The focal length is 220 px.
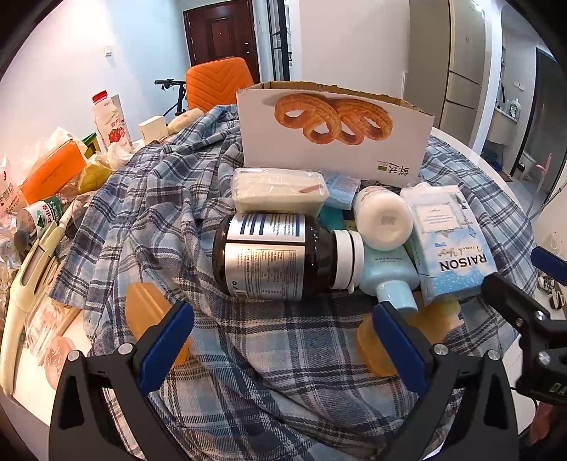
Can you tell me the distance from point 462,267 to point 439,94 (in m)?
1.797

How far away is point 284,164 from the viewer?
0.240 metres

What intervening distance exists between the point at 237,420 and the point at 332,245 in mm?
118

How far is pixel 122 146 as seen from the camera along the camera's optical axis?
0.386 m

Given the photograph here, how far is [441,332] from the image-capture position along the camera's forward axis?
106 millimetres

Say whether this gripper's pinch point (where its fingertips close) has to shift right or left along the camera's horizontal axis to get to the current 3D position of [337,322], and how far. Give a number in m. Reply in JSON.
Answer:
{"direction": "right", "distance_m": 0.035}

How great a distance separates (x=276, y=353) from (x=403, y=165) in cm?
21.9

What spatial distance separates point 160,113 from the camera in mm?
1535

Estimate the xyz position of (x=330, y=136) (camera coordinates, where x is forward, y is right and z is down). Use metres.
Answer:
(0.203, 0.048, -0.107)

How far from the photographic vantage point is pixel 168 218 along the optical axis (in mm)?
200

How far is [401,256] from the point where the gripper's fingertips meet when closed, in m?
0.085

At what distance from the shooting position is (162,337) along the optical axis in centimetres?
7.3

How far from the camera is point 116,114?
33.8 cm

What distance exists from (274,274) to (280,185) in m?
0.051

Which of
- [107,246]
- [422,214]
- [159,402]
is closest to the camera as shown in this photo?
[159,402]

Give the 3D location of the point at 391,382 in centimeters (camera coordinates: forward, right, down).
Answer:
(10.1, 6.6, 8.8)

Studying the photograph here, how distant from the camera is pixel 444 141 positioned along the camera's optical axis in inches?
14.29

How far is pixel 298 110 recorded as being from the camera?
0.191 m

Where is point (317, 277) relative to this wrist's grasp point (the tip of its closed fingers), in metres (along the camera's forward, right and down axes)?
(-0.010, 0.019, -0.013)

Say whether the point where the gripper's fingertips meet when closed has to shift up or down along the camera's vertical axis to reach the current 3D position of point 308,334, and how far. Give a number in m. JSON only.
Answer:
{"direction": "down", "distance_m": 0.023}

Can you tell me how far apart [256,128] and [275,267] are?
6.62 inches

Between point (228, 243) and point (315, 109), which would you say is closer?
point (228, 243)

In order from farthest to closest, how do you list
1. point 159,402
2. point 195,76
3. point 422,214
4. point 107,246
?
point 195,76 → point 107,246 → point 422,214 → point 159,402

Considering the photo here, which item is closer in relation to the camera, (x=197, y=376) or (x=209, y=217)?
(x=197, y=376)

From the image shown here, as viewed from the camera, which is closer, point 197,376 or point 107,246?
point 197,376

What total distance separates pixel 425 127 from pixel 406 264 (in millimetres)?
149

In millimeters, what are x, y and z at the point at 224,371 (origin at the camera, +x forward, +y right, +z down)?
(105, -34, 75)
